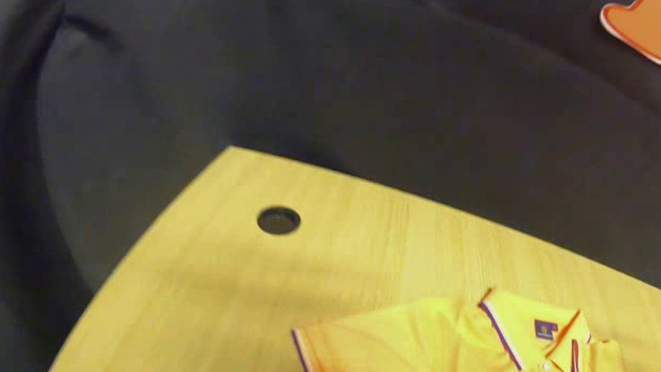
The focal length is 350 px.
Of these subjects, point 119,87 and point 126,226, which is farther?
point 126,226

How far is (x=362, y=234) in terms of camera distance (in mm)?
415

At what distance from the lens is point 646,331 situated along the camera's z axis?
0.352 m

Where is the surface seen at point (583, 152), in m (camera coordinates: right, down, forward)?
(0.333, -0.077, 0.377)

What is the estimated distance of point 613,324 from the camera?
365mm

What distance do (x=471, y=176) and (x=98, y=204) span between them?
0.577 meters

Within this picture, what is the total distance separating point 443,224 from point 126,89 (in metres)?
0.502

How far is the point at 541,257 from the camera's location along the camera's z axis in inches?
18.15

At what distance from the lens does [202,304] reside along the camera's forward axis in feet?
0.926

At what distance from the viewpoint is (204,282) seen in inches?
11.97

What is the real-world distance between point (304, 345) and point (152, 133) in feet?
1.285

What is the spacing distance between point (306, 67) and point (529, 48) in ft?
0.859

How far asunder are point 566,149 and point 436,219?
222mm

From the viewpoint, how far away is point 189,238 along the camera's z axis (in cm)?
34.5

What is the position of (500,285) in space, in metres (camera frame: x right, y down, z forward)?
(0.228, 0.142, 0.402)

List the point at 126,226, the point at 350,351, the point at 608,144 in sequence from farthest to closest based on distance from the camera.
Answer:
the point at 126,226 → the point at 608,144 → the point at 350,351

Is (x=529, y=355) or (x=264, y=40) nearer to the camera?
(x=529, y=355)

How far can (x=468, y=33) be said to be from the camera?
13.30 inches

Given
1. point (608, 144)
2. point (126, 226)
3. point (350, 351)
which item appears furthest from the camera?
point (126, 226)

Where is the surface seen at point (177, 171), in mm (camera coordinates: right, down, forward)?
(-238, -38, 507)

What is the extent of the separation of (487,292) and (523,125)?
0.826 feet

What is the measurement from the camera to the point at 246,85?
17.02 inches

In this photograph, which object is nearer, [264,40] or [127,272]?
[127,272]
